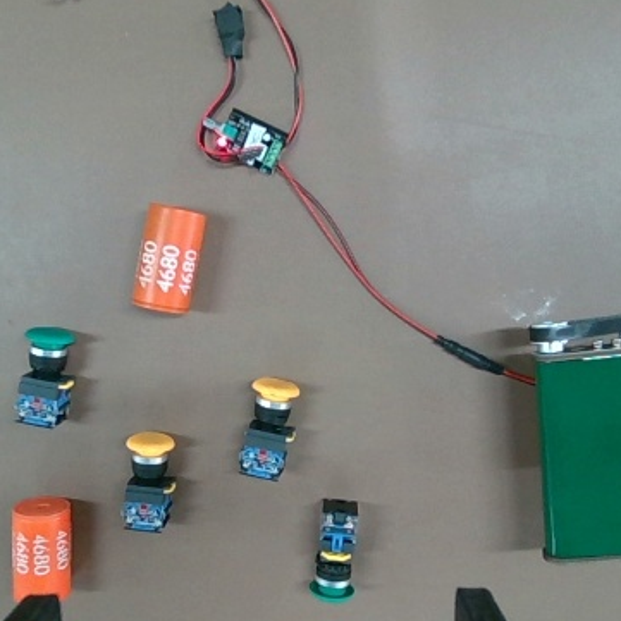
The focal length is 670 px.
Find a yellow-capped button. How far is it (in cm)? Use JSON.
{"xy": [274, 389], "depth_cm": 52.8}
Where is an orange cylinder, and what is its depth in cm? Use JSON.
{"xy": [167, 265], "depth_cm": 50.9}
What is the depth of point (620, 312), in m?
0.53
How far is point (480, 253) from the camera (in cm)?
53.3
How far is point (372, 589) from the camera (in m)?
0.58
